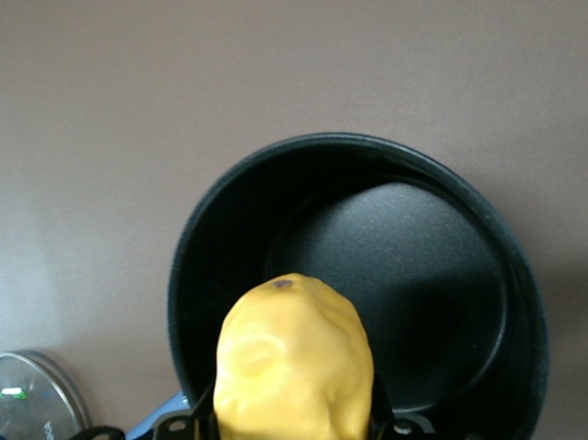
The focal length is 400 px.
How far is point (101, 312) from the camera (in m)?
0.332
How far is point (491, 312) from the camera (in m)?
0.191
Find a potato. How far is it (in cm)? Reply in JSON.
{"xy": [292, 380], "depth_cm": 11.1}
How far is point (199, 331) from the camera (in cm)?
19.6
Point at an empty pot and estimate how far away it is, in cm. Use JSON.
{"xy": [407, 277], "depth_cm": 20.4}
